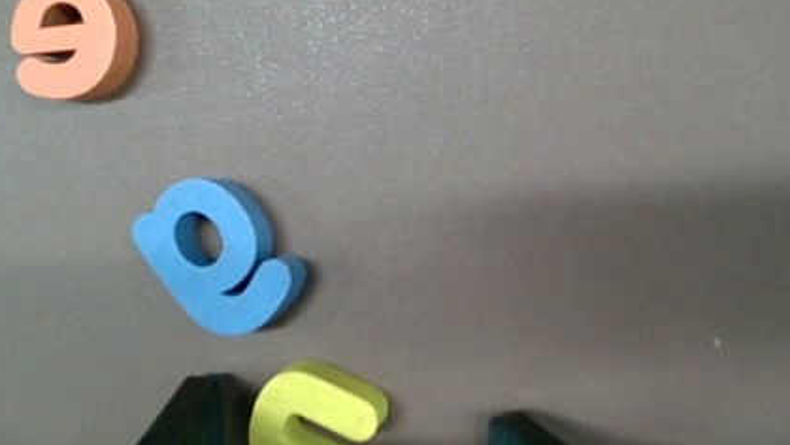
**Question:** To make the centring error on the orange letter at (74, 38) worse, should the camera be rotated left or right? Return JSON.
**Answer:** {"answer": "right"}

**Question:** To shove the orange letter at (74, 38) toward the middle of the image, which side of it do you press on, left or right? Return JSON.
**Answer:** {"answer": "left"}

**Question:** Which border of the frame, left or right, lies furthest from the blue letter at (215, 255)? Return JSON.
**Answer:** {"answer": "right"}

**Question:** Suppose the gripper picks items starting from the bottom of the frame and working up. Which of the blue letter at (215, 255) or the orange letter at (74, 38) does it pick first? Return JSON.
**Answer:** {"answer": "the blue letter"}

